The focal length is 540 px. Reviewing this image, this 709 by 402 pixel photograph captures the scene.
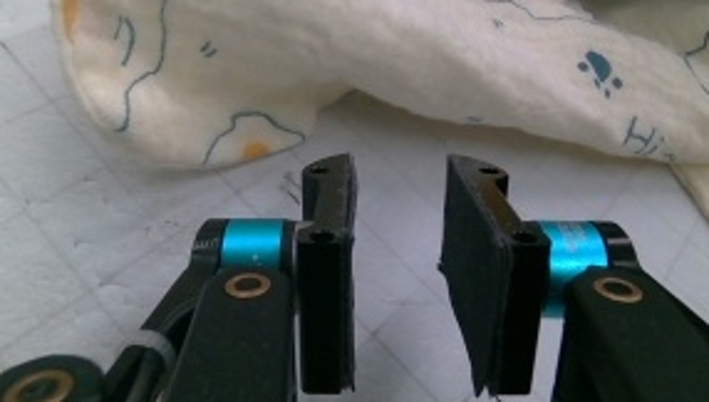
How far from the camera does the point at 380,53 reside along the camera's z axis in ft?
0.412

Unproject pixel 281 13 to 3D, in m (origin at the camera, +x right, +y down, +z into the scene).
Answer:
(-0.016, -0.042, 0.117)

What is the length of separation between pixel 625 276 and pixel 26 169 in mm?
121

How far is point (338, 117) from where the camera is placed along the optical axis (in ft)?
0.505

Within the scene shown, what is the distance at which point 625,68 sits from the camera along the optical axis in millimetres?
168

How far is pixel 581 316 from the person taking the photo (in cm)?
6.8

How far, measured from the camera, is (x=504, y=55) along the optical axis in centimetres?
14.0

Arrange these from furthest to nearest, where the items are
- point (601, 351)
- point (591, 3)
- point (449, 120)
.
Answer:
point (591, 3) → point (449, 120) → point (601, 351)

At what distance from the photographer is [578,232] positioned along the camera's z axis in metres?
0.081

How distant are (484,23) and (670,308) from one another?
0.103m

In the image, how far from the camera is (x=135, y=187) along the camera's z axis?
124mm

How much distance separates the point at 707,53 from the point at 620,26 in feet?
0.098

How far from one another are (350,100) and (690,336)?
0.114 metres

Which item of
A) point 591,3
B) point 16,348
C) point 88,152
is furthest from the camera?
point 591,3

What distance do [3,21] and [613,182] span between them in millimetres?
187

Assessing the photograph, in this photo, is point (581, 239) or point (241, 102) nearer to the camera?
point (581, 239)

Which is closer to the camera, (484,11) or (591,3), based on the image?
(484,11)

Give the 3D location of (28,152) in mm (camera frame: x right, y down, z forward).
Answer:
(-75, -11, 121)

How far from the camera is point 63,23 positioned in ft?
0.360

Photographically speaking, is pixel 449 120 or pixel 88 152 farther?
pixel 449 120

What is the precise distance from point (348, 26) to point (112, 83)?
0.177ft

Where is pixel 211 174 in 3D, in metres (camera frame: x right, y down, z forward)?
(-0.035, -0.007, 0.132)

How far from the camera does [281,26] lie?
119 millimetres
